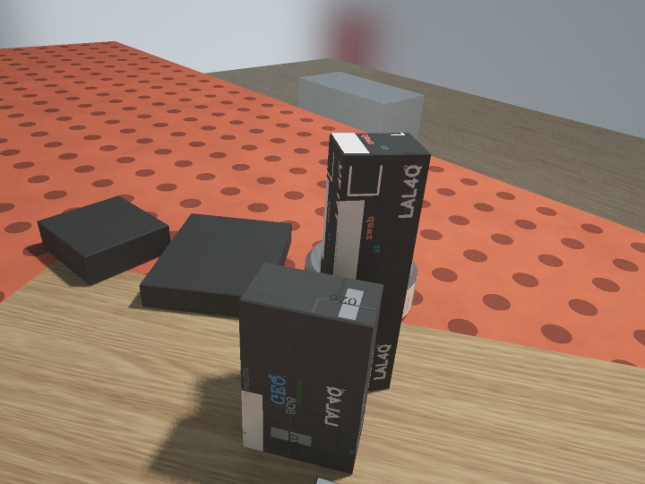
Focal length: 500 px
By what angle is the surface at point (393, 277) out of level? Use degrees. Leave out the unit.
90
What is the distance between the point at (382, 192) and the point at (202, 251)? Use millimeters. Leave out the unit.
205
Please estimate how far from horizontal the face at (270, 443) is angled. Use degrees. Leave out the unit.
90
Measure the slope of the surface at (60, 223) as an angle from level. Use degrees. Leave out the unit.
0
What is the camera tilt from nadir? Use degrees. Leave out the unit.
60
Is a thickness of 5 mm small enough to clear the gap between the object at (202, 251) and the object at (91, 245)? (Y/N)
Y
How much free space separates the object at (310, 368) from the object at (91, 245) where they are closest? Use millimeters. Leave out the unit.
178
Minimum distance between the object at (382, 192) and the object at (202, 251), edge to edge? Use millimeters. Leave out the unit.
52
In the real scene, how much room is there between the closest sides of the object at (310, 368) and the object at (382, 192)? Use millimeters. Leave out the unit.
14
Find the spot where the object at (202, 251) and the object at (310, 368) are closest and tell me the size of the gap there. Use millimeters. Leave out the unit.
74
